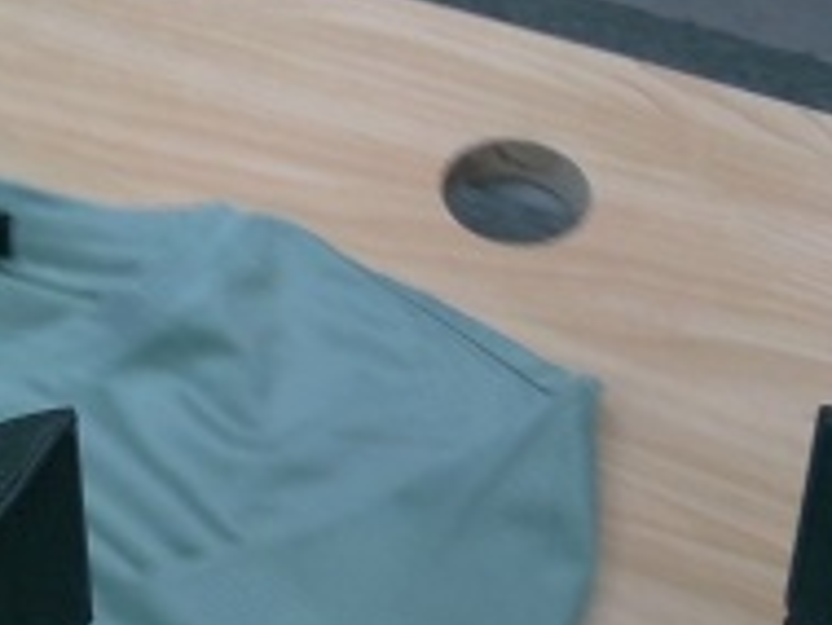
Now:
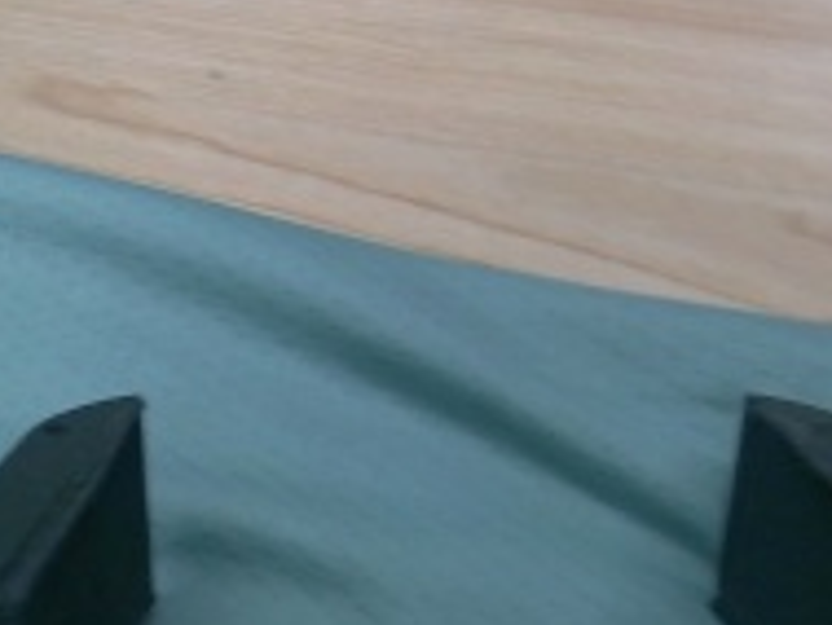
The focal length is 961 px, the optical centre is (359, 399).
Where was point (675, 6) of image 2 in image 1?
[623, 550]
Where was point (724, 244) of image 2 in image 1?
out of view
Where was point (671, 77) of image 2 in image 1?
[610, 609]
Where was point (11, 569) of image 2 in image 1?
on the gripper
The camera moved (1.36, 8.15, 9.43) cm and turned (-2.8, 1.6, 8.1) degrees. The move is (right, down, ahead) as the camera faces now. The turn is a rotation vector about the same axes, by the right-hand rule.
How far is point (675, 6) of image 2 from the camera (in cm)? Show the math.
Match in image 1: (623, 550)
Lens distortion: small
With the camera's turn undone = (623, 550) rotated by (2.8, -1.6, -8.1) degrees = (608, 465)
Shift in y = 465 − 6 = 459 px
Pixels from centre = 465 − 399 = 66 px
Depth = (focal length × move down − pixels from centre × move ahead) ÷ shift = (961 × 8.15 − 66 × 9.43) ÷ 459 = (7832.15 − 622.38) ÷ 459 = 7209.77 ÷ 459 = 15.7 cm
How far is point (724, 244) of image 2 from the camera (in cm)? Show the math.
Match in image 1: out of view, so can't triangulate
Depth ≈ 13.1 cm
